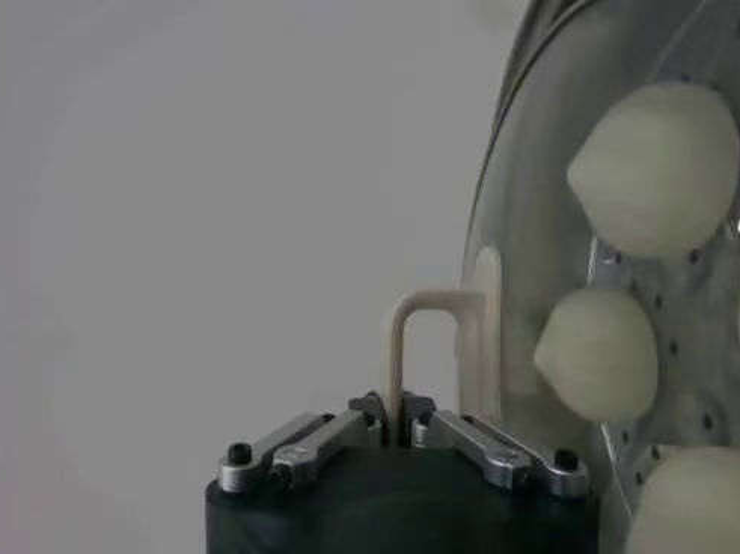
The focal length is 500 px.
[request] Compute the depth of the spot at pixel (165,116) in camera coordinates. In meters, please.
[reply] It's 0.478m away.
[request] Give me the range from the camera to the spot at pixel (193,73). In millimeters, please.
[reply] Maybe 489mm.
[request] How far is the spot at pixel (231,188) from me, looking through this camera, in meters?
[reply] It's 0.473m away.
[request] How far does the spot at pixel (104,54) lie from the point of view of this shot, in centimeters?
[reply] 48.2cm from the camera.
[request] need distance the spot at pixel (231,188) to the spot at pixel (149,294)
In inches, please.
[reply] Best guess: 4.9in.
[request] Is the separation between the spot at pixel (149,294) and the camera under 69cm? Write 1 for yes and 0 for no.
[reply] 1
